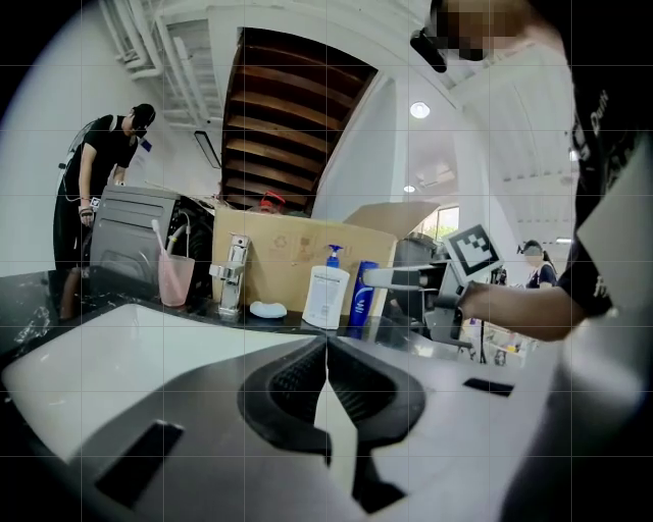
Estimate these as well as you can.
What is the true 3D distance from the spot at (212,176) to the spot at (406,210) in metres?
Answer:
3.75
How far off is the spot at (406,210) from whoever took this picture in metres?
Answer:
0.61
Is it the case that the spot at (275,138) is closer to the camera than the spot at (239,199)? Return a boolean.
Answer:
true
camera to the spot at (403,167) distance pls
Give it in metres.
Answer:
0.81
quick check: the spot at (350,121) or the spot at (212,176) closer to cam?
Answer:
spot at (350,121)
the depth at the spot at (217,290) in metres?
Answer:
0.37
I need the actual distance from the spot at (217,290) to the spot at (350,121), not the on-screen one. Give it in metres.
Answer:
2.32
